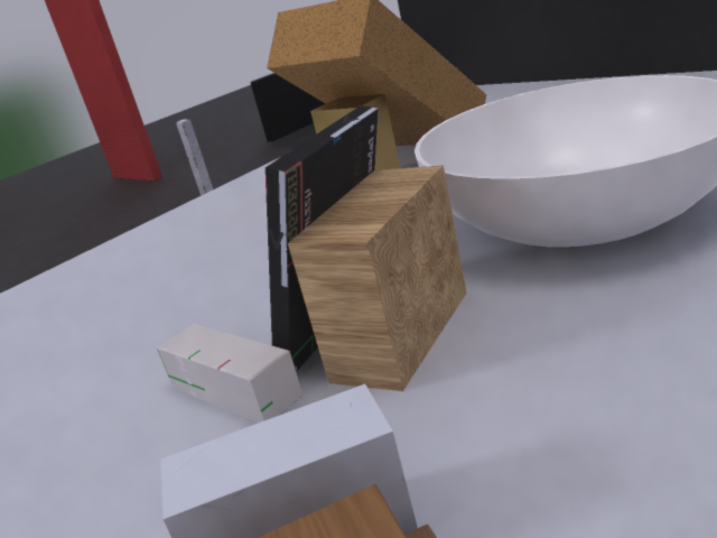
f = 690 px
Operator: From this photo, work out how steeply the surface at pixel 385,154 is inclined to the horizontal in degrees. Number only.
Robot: 90
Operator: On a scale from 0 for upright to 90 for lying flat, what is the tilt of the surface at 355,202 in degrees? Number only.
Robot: 90
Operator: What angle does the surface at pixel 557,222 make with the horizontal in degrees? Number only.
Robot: 58
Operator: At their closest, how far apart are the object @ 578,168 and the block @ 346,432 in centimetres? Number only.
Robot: 15.7
